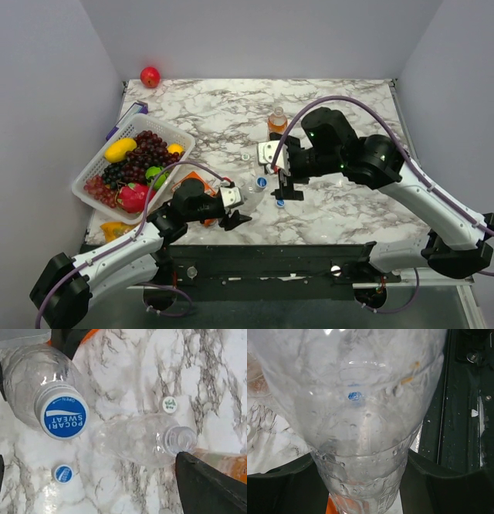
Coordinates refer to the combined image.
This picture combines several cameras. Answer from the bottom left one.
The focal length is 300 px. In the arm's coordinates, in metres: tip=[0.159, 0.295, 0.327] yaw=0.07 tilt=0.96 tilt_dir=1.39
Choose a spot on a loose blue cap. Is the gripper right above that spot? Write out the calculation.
Loose blue cap: at (63, 474)
Where the gripper would land: (26, 443)
Offset right in the image ≈ 0.053 m
Offset up in the image ≈ -0.048 m
Image right, in the arm's axes = (cos(yaw), sin(yaw)) = (cos(0.07), sin(0.07)) = (0.998, 0.070)
Image up, in the arm's axes = (-sin(yaw), cos(yaw)) = (-0.070, 0.998)
Move = offset right × image right + offset up × image up = 0.053 × (0.998, 0.070) + (-0.048) × (-0.070, 0.998) = (0.056, -0.044) m
Target = tip + move = (0.159, 0.295) + (0.056, -0.044) = (0.215, 0.251) m
Length of the move = √(0.056² + (-0.044)²) = 0.071 m
Lined up (within 0.02 m)? 0.071 ≥ 0.02, so no
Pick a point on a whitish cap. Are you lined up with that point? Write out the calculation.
Whitish cap: at (168, 404)
Where the gripper would land: (26, 443)
Offset right in the image ≈ 0.235 m
Offset up in the image ≈ 0.060 m
Image right, in the arm's axes = (cos(yaw), sin(yaw)) = (cos(0.07), sin(0.07)) = (0.998, 0.070)
Image up, in the arm's axes = (-sin(yaw), cos(yaw)) = (-0.070, 0.998)
Move = offset right × image right + offset up × image up = 0.235 × (0.998, 0.070) + 0.060 × (-0.070, 0.998) = (0.230, 0.076) m
Target = tip + move = (0.159, 0.295) + (0.230, 0.076) = (0.389, 0.371) m
Length of the move = √(0.230² + 0.076²) = 0.242 m
Lined up (within 0.02 m)? 0.242 ≥ 0.02, so no
